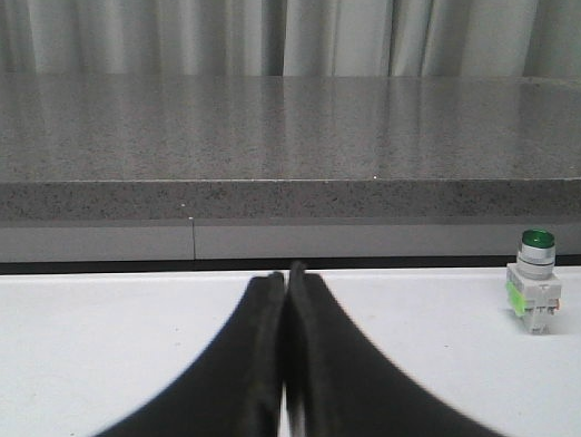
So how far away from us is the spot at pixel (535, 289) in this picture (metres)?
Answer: 0.437 metres.
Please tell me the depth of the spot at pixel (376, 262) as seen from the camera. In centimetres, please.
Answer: 56.2 centimetres.
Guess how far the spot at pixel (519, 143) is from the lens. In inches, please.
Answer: 24.7 inches.
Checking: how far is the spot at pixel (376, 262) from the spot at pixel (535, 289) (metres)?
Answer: 0.163 metres.
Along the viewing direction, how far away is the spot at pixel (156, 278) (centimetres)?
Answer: 53.3 centimetres.
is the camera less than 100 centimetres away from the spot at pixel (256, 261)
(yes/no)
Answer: Yes.
